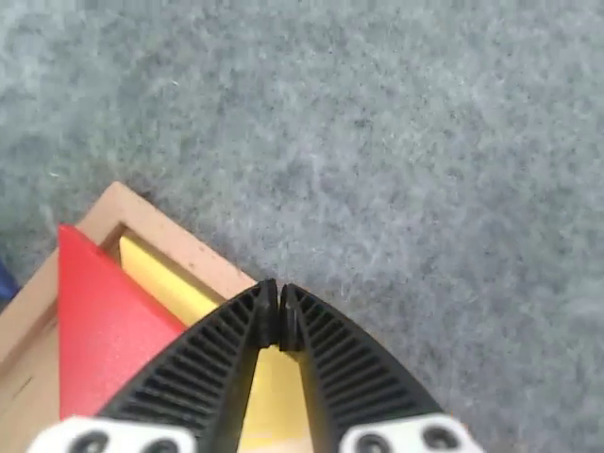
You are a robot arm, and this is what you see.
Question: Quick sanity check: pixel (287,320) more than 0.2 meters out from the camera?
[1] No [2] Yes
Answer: 1

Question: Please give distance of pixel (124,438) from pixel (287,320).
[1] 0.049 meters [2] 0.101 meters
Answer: 1

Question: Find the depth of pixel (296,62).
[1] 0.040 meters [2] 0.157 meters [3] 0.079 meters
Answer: 2

